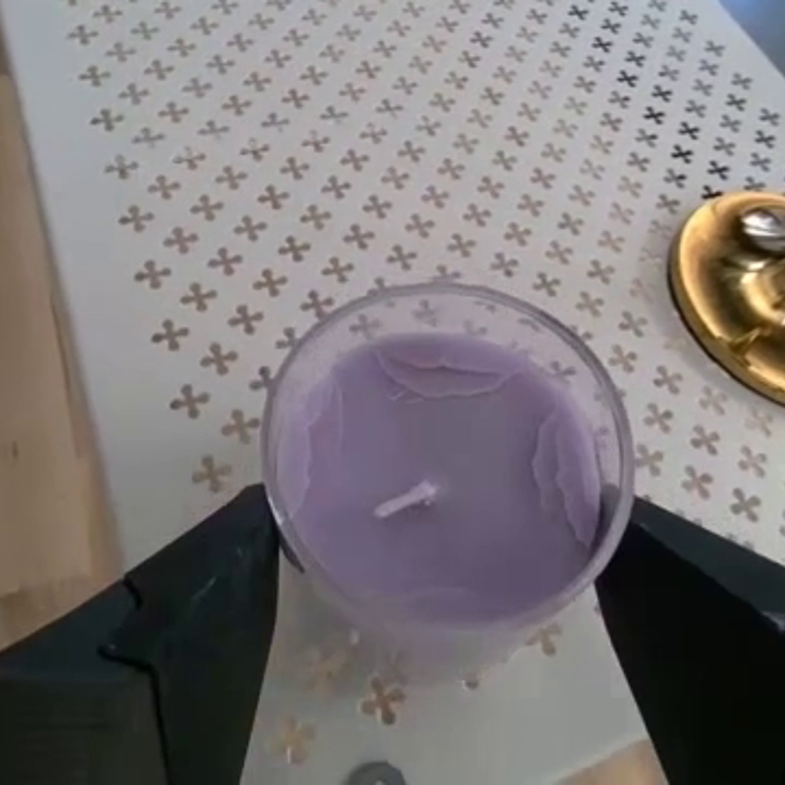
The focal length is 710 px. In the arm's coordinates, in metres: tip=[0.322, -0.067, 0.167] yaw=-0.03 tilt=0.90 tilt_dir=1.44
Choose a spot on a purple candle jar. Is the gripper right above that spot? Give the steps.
Purple candle jar: pixel (445, 448)
Going straight down, the gripper lands at: (448, 513)
Offset right in the picture ≈ -0.002 m
Offset up in the picture ≈ 0.007 m
Picture right, in the arm's axes = (cos(yaw), sin(yaw)) = (cos(-0.03), sin(-0.03)) = (1.000, -0.030)
Picture up, in the arm's axes = (-sin(yaw), cos(yaw)) = (0.030, 1.000)
Move = offset right × picture right + offset up × picture up = -0.002 × (1.000, -0.030) + 0.007 × (0.030, 1.000) = (-0.002, 0.007) m
Goal = tip + move = (0.322, -0.067) + (-0.002, 0.007) = (0.320, -0.060) m
Distance to move = √((-0.002)² + 0.007²) = 0.007 m
Lined up (within 0.02 m)? 0.007 < 0.02, so yes
